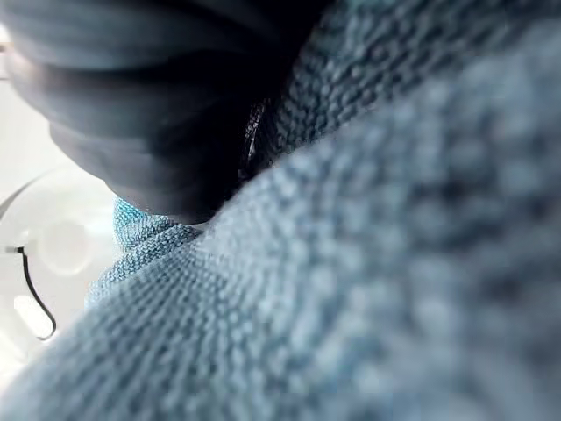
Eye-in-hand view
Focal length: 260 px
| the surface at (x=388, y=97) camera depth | 5.0 cm. |
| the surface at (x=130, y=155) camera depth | 6.1 cm. |
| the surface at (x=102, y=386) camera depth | 4.3 cm. |
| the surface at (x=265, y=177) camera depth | 6.1 cm. |
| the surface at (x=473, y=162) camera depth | 4.0 cm. |
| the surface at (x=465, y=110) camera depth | 4.1 cm. |
